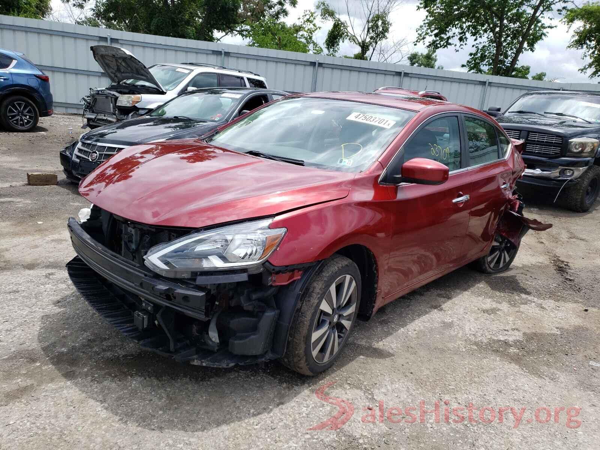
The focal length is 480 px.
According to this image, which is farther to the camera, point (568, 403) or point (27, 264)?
point (27, 264)

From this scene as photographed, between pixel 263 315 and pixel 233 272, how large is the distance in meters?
0.31

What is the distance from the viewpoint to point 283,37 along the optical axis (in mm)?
30047

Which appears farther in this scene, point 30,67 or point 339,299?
point 30,67

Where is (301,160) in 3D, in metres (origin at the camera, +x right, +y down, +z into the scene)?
(0.01, -0.44, 3.24)

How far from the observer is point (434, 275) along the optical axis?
3883mm

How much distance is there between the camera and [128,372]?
276 centimetres

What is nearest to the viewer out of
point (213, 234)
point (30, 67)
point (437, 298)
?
point (213, 234)

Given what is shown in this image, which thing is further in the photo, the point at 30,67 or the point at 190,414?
the point at 30,67

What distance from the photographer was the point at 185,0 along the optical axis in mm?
24719

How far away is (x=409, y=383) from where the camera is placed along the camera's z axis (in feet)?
9.78

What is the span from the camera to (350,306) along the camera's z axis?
300 centimetres

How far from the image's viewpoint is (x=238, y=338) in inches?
95.8

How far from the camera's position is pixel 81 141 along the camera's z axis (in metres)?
6.32

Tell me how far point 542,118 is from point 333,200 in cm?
752

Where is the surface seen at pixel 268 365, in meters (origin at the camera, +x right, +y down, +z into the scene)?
(-0.19, 0.87, 2.99)

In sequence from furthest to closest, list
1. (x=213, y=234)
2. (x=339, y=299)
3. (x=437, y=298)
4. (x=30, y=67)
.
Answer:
(x=30, y=67)
(x=437, y=298)
(x=339, y=299)
(x=213, y=234)

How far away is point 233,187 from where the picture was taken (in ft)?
8.77

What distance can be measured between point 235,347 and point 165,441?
1.75 ft

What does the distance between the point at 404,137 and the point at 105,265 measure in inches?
81.9

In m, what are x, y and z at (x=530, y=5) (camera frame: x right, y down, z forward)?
(12.60, -12.03, 26.30)

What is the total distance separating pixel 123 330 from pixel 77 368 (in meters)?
0.47

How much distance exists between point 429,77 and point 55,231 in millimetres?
15556
